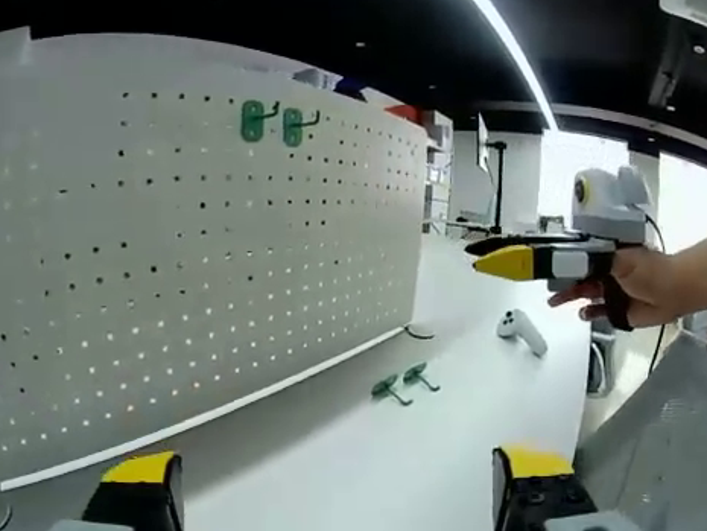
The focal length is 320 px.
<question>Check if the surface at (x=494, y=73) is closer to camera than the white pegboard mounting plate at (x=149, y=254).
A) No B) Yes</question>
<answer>A</answer>
